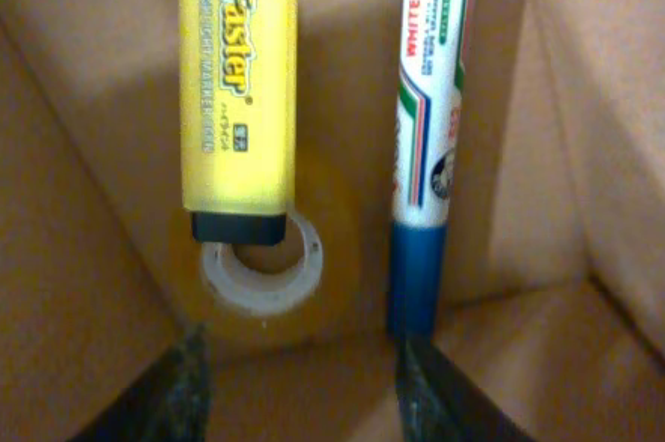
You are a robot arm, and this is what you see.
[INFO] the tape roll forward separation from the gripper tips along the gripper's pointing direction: 5.1cm.
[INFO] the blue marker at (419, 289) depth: 13.6cm.
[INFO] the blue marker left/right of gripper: Right.
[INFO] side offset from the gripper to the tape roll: Left: 1.3cm.
